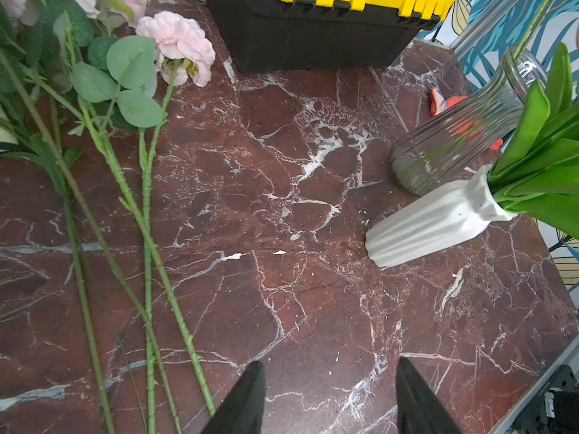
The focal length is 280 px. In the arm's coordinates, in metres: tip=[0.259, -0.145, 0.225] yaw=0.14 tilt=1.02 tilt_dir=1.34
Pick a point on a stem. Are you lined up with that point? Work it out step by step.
Stem: pixel (114, 269)
Where the gripper would land if it went straight down: (216, 361)
Error right in the image ≈ -0.096 m
Error up in the image ≈ 0.065 m
Image right, in the arm's axes = (cos(yaw), sin(yaw)) = (cos(0.14), sin(0.14)) = (0.990, 0.140)
Image up, in the arm's axes = (-sin(yaw), cos(yaw)) = (-0.140, 0.990)
Move = error right × image right + error up × image up = -0.096 × (0.990, 0.140) + 0.065 × (-0.140, 0.990) = (-0.104, 0.051) m
Goal = tip + move = (0.259, -0.145) + (-0.104, 0.051) = (0.155, -0.094) m
Length of the move = √((-0.104)² + 0.051²) = 0.116 m
Lined up (within 0.02 m)? 0.116 ≥ 0.02, so no
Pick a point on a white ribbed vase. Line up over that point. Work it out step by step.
White ribbed vase: pixel (449, 216)
Where the gripper would land if it went straight down: (216, 361)
Error right in the image ≈ 0.177 m
Error up in the image ≈ 0.121 m
Image right, in the arm's axes = (cos(yaw), sin(yaw)) = (cos(0.14), sin(0.14)) = (0.990, 0.140)
Image up, in the arm's axes = (-sin(yaw), cos(yaw)) = (-0.140, 0.990)
Move = error right × image right + error up × image up = 0.177 × (0.990, 0.140) + 0.121 × (-0.140, 0.990) = (0.158, 0.145) m
Goal = tip + move = (0.259, -0.145) + (0.158, 0.145) = (0.417, 0.000) m
Length of the move = √(0.158² + 0.145²) = 0.214 m
Lined up to begin with (within 0.02 m)? 0.214 ≥ 0.02, so no
